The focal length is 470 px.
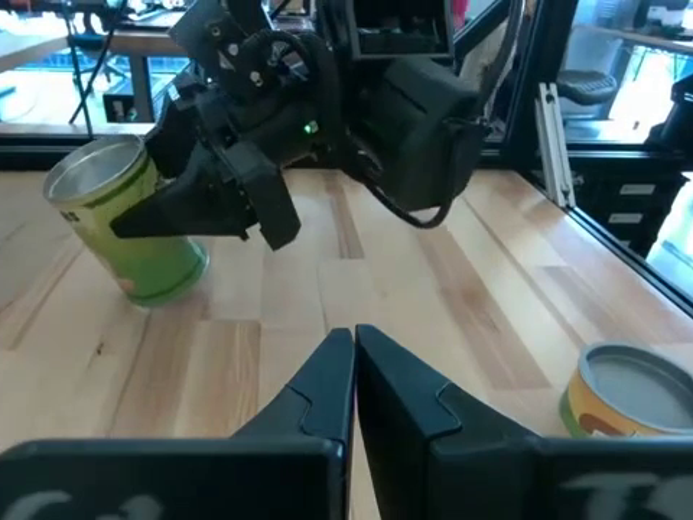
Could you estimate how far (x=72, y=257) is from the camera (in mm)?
368

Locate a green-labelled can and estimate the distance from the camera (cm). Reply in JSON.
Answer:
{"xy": [156, 265], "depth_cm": 28.7}

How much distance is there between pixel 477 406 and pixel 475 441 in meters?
0.011

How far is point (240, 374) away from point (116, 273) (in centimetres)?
10.3

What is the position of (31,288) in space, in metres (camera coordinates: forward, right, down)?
(0.329, -0.236, 0.021)

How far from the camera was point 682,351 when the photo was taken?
1.082 ft

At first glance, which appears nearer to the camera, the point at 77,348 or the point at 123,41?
the point at 77,348

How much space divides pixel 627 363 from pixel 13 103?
371.7 cm

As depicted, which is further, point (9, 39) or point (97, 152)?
point (9, 39)

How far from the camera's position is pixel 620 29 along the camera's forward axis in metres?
3.280

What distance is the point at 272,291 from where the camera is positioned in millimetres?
352

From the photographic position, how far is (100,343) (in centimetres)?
28.8

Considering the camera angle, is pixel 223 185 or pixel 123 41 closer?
pixel 223 185

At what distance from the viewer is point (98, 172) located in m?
0.280

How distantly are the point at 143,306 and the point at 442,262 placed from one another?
243 millimetres

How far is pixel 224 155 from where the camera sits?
0.245 metres

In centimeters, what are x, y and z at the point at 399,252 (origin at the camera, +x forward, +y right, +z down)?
(41.7, 4.5, -0.7)

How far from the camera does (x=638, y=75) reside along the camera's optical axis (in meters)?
3.705
